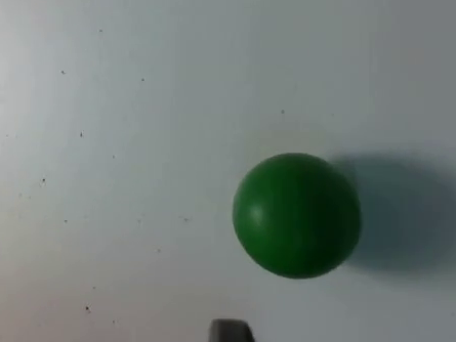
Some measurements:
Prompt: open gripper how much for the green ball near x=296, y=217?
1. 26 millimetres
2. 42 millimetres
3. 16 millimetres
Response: 2.

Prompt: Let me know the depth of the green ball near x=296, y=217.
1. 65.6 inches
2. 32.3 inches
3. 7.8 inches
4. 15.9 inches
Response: 3.

